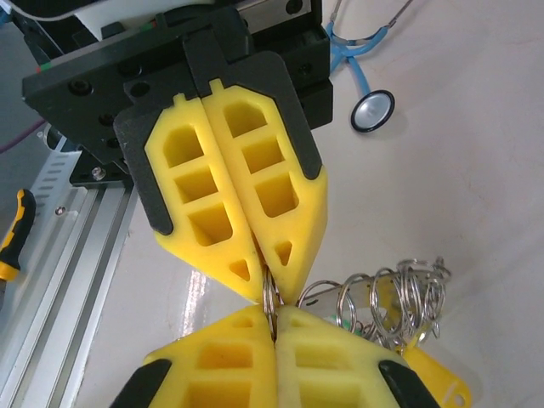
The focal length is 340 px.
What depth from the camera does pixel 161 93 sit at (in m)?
0.099

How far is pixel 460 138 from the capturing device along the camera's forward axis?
305 millimetres

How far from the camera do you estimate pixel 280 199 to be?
9.7 centimetres

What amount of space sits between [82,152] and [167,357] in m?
0.356

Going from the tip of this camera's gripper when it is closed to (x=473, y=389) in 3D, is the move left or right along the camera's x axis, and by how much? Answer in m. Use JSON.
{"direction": "right", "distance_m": 0.120}

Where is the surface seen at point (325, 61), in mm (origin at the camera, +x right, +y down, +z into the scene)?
(22, -56, 130)

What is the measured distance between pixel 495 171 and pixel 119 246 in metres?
0.331

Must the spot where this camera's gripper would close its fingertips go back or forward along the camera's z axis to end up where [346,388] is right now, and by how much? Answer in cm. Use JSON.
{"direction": "back", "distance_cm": 3.5}

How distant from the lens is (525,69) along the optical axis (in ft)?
1.123

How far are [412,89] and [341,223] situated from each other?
0.181 m

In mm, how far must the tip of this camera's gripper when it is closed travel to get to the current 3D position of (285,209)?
33

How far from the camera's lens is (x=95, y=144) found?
12.2 cm

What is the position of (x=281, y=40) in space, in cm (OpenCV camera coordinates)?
(0.4, -6.1, 12.4)

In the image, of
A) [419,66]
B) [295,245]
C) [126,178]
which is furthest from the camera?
[419,66]

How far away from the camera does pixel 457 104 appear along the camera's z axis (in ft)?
1.079

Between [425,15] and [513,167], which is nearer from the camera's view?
[513,167]

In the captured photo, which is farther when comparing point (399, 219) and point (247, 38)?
point (399, 219)

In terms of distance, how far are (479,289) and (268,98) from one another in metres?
0.218

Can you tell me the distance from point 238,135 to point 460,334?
0.206 m

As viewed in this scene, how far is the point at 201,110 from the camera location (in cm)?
9.4

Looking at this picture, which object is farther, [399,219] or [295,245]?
[399,219]

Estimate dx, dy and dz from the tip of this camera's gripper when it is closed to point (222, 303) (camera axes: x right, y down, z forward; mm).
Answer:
(-38, 41, 158)

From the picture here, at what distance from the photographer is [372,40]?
383 mm

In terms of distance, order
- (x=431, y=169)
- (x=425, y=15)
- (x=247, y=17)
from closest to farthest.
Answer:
1. (x=247, y=17)
2. (x=431, y=169)
3. (x=425, y=15)

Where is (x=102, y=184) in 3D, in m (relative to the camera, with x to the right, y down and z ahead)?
(-0.168, -0.019, 0.332)

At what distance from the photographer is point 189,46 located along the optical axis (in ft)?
0.321

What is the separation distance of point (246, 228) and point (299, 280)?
2.1 centimetres
